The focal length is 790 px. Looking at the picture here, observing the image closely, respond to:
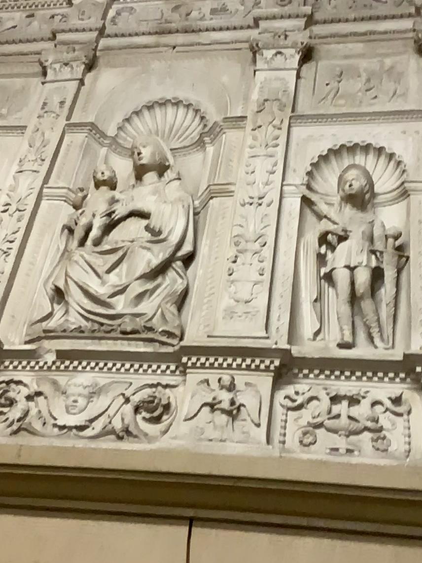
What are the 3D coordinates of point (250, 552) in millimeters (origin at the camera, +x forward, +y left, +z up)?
(1689, -84, -575)

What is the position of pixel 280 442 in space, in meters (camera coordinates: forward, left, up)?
(1.84, -0.16, -0.37)

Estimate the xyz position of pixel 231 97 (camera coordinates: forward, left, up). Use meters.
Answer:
(2.69, -0.07, 0.63)

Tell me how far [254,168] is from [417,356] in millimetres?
832

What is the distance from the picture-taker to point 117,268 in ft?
7.50

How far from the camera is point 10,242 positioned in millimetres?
2433

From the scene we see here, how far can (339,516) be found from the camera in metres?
1.67

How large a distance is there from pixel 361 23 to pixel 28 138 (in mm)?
1243

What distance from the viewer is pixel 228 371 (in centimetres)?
199

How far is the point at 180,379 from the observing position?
78.8 inches

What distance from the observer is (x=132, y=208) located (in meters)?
2.43

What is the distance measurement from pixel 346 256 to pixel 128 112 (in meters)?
1.02

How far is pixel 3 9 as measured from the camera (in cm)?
318

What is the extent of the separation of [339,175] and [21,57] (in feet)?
4.60

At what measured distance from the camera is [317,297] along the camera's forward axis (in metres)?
2.15

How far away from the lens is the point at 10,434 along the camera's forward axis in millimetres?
1969

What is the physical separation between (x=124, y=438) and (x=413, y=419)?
0.69m
